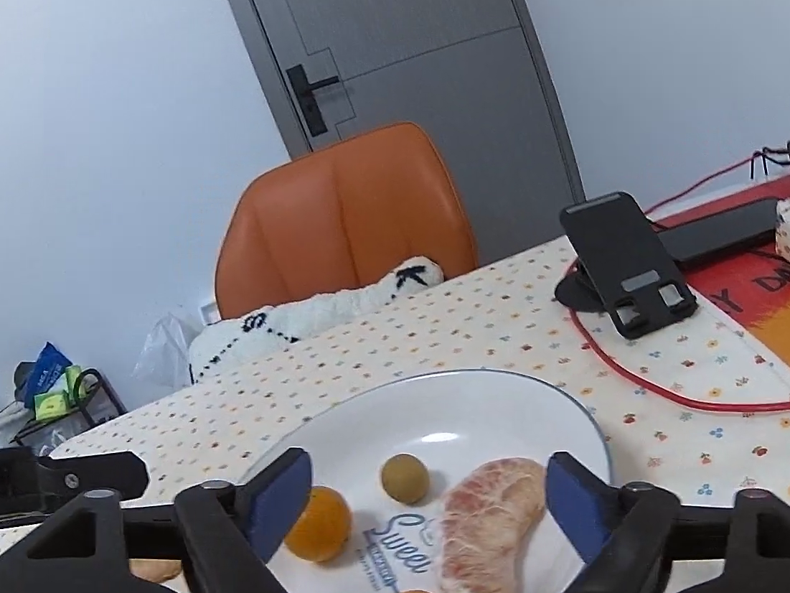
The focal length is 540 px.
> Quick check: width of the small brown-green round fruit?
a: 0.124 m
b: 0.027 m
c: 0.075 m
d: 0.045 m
b: 0.027 m
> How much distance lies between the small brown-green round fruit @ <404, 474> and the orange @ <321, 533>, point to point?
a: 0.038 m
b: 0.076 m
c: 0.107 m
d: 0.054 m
d: 0.054 m
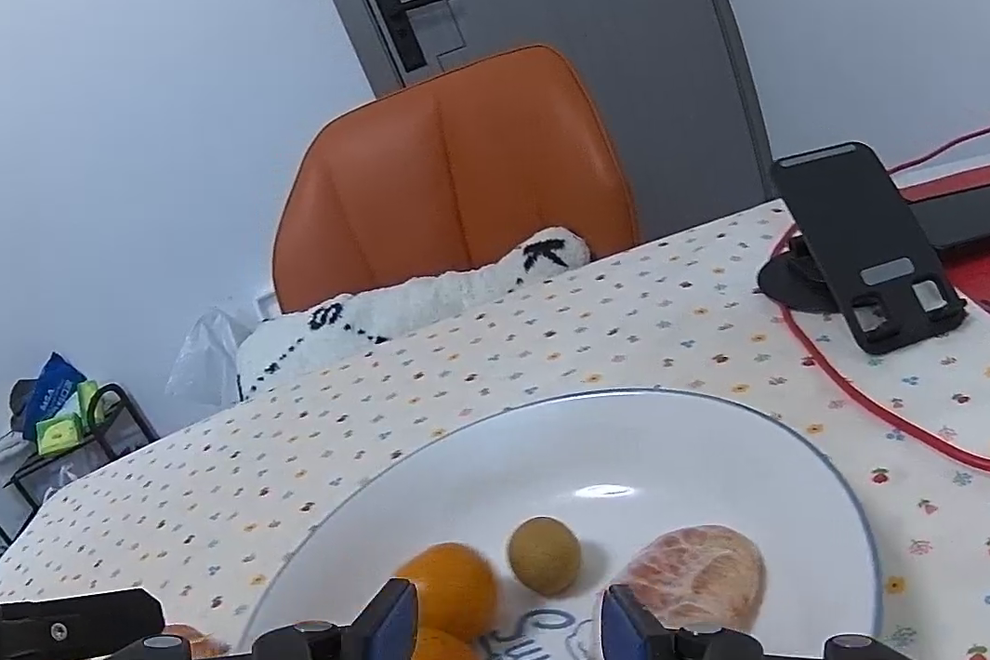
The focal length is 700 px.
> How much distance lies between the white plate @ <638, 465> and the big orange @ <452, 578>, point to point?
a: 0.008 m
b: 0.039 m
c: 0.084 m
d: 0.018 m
c: 0.084 m
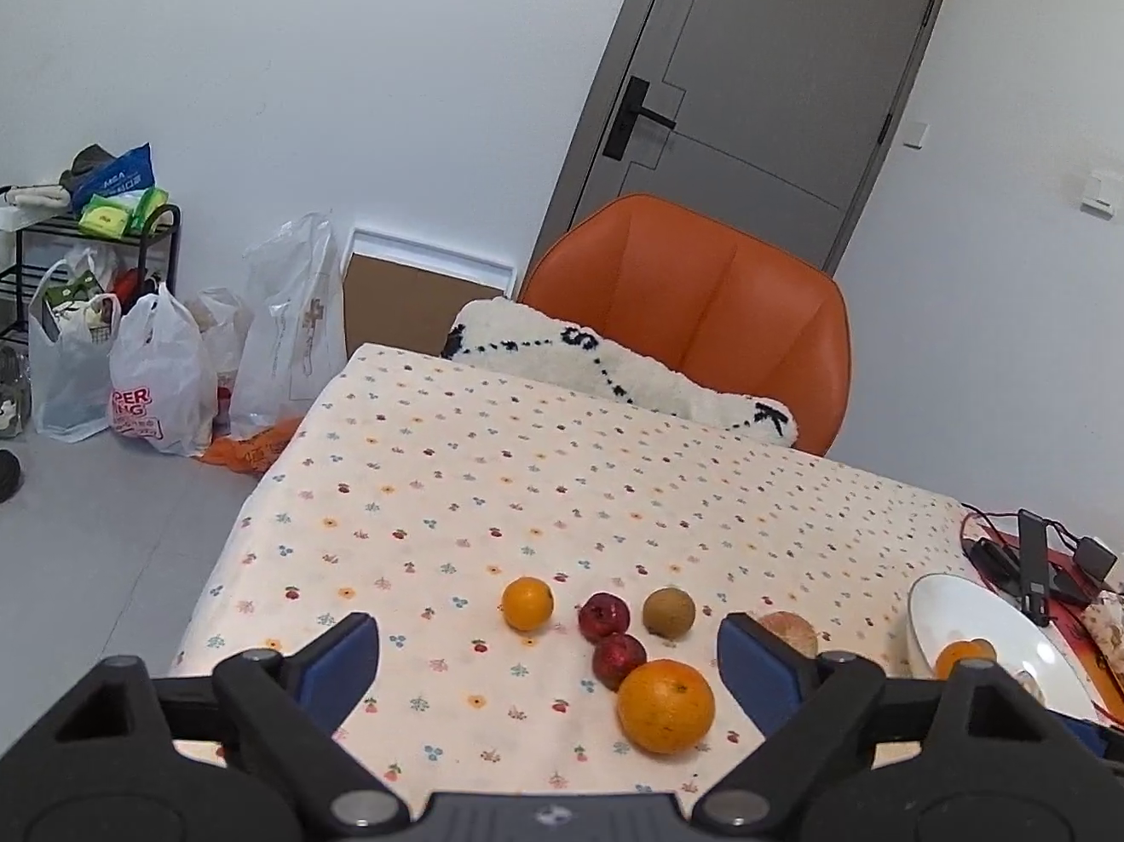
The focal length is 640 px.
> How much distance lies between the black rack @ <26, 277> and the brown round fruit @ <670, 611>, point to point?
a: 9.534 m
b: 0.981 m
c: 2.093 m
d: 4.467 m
c: 2.093 m
